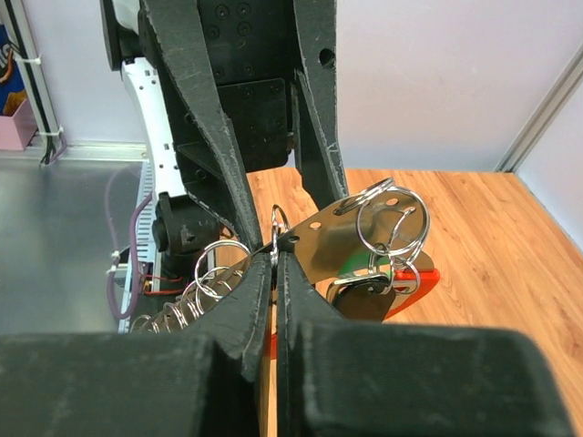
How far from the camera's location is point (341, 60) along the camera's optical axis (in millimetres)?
720

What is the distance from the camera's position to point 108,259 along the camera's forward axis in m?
0.58

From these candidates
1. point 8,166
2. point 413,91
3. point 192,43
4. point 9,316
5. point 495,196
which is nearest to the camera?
point 192,43

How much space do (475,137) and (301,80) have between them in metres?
0.85

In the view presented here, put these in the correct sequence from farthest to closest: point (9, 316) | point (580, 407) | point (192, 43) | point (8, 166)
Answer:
1. point (8, 166)
2. point (580, 407)
3. point (9, 316)
4. point (192, 43)

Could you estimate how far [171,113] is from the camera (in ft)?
0.59

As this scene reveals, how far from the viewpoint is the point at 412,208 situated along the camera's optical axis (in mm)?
126

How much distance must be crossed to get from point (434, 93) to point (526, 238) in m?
0.34

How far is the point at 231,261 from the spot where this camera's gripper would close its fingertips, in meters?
0.46

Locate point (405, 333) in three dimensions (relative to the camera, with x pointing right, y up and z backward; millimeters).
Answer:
(10, -10, -35)

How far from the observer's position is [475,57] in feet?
2.50

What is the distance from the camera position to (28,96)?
64.5 centimetres

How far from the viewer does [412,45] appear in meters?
0.72

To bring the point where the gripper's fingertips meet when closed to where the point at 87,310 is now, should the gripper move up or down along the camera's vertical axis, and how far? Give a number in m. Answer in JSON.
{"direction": "down", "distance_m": 0.108}

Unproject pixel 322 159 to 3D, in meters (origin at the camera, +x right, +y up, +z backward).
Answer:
(0.013, 0.024, -0.164)

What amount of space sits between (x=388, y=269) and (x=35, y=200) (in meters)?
0.68

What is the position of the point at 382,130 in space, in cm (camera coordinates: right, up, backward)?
(19.3, 18.9, -84.6)

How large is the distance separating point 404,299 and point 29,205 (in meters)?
0.67

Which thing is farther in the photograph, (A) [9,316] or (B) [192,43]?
(A) [9,316]

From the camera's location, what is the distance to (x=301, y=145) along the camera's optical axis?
0.19 metres

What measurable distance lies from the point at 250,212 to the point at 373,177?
716 mm

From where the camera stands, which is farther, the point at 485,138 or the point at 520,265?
the point at 485,138

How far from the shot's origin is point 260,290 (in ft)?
0.34

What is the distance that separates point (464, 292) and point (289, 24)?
601 mm

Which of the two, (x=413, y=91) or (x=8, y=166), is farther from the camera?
(x=413, y=91)

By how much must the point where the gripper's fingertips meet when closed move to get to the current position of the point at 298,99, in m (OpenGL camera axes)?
(0.016, 0.071, -0.028)

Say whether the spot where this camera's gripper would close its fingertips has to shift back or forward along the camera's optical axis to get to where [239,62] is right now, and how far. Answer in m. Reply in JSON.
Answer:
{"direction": "forward", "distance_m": 0.033}
